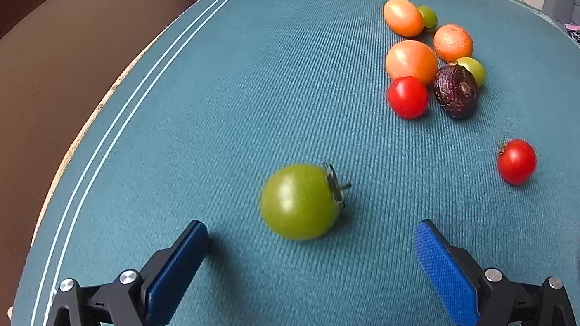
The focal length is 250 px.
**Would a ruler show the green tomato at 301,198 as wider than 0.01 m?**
yes

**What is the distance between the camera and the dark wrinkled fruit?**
about 0.146 m

